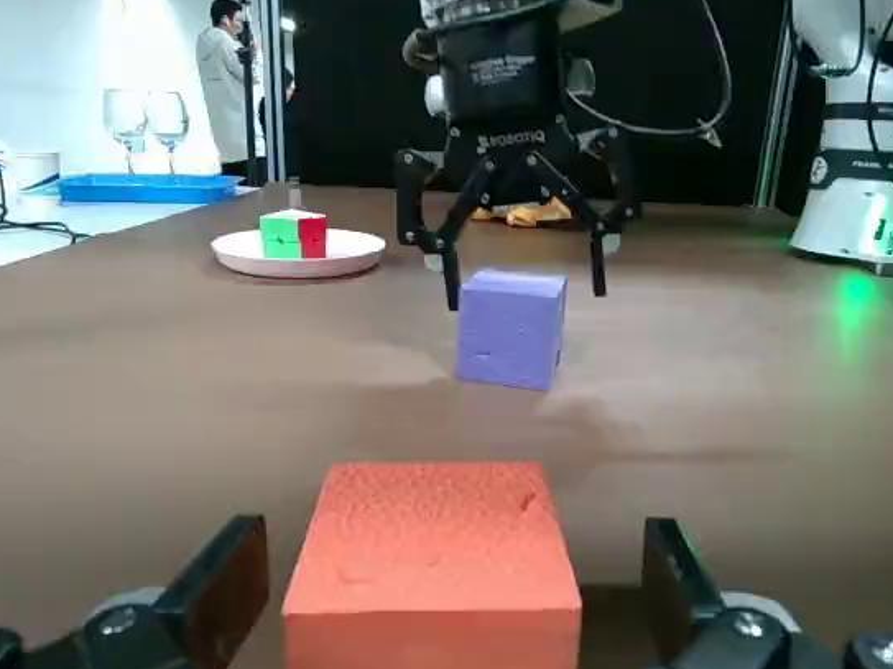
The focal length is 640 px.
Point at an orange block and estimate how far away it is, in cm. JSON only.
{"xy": [433, 576], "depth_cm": 13.7}
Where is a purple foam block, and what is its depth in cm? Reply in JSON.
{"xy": [510, 329], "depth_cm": 39.0}
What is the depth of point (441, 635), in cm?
13.0
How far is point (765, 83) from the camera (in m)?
1.470
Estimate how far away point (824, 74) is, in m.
0.859
